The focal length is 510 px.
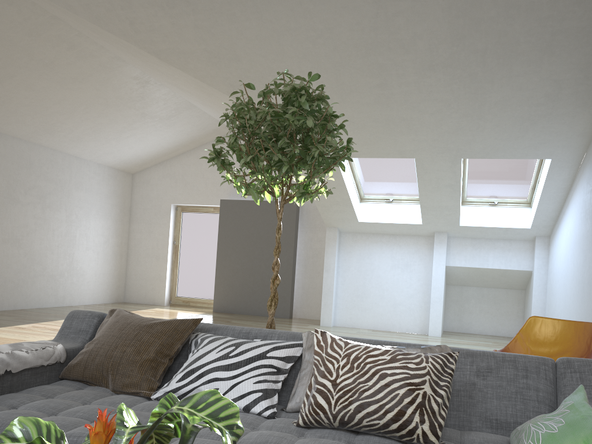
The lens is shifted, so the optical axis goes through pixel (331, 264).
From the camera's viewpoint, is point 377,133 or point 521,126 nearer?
point 521,126

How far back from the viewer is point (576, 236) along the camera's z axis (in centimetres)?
620

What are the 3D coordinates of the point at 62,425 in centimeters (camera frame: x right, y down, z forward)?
(-88, 53, 168)

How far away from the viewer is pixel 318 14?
15.6ft

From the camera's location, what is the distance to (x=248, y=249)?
10.0 m

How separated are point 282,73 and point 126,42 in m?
3.83

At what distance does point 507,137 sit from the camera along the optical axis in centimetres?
594

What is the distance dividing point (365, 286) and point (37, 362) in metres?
6.97

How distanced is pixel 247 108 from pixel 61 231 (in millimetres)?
7972

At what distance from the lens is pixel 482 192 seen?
25.8ft

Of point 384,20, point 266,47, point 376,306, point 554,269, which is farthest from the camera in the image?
point 376,306

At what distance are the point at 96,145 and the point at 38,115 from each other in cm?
153

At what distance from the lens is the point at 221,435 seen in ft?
2.04

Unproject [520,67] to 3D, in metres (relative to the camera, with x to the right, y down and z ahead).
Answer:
(1.83, -1.90, 4.96)

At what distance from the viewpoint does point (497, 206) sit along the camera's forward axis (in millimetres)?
7989

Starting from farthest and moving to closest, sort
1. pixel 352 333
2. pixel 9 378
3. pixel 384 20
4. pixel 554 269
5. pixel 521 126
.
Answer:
pixel 352 333 > pixel 554 269 > pixel 521 126 > pixel 384 20 > pixel 9 378

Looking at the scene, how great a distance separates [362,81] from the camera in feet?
17.9

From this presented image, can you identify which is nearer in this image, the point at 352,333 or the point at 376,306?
the point at 352,333

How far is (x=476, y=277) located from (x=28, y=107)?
747 centimetres

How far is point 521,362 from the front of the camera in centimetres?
205

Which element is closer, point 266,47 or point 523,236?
point 266,47

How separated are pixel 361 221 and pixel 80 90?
465cm

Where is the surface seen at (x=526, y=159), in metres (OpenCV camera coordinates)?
(2.63, -1.41, 6.92)
